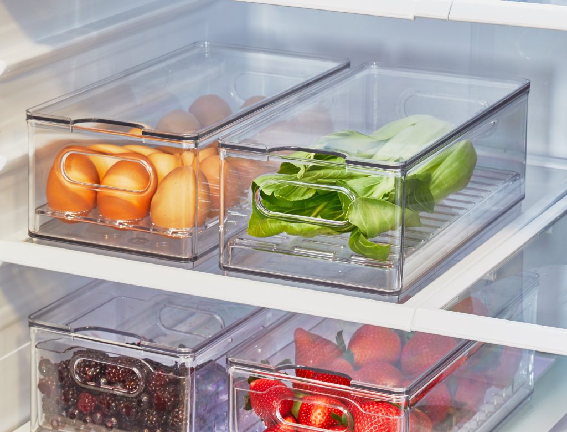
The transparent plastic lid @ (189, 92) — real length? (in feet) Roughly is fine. 1 ft.
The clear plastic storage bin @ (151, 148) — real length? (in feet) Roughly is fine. 1 ft.
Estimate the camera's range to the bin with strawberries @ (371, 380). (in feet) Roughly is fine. 4 ft.
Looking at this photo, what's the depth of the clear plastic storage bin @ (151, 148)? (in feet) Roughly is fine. 4 ft.
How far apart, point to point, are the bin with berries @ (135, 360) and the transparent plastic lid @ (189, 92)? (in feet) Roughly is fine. 1 ft.
